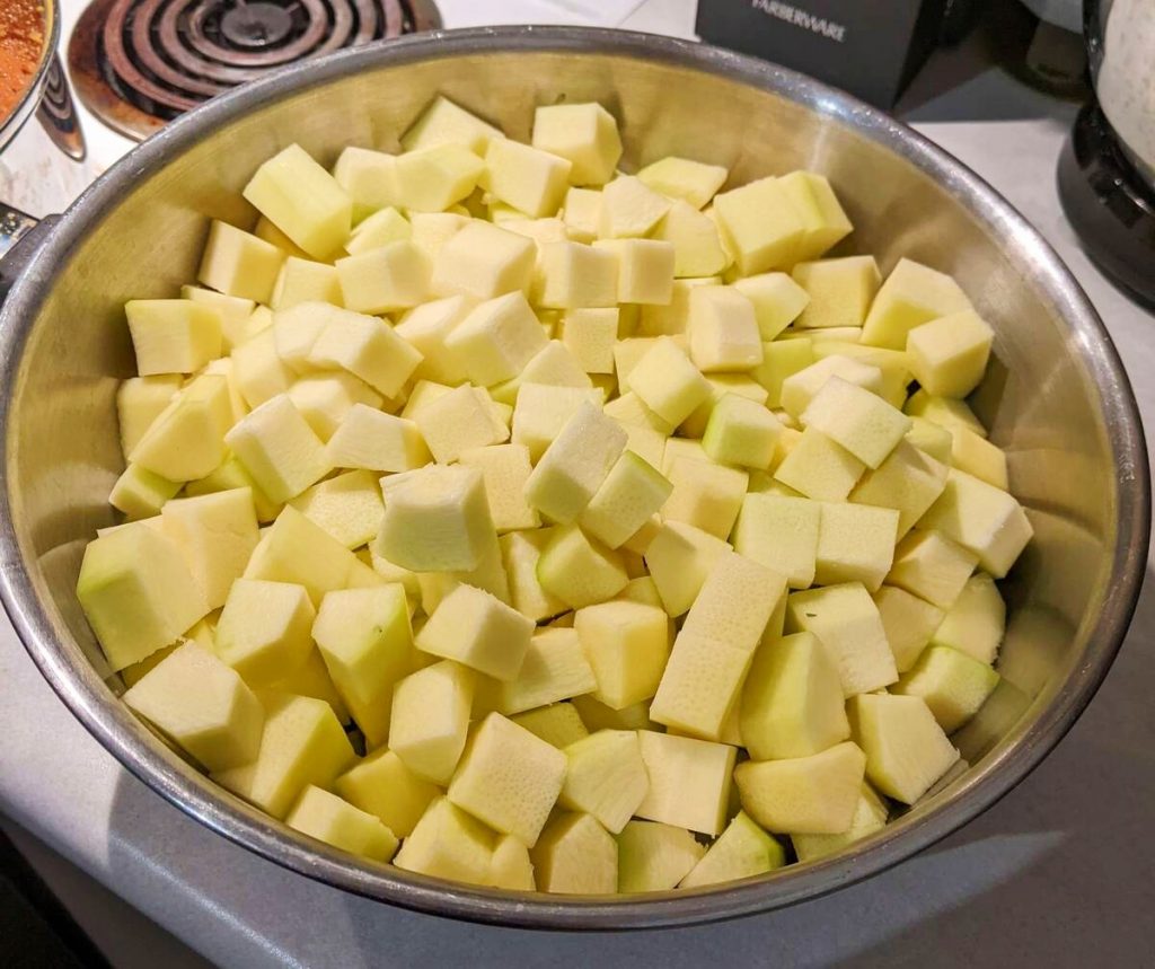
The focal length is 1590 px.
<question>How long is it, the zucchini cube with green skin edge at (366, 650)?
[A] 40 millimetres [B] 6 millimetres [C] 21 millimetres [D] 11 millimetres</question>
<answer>[A]</answer>
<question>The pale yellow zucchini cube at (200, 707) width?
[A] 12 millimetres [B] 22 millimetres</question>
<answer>[B]</answer>
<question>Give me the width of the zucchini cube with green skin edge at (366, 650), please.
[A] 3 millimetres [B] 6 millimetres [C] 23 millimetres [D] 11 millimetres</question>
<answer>[C]</answer>
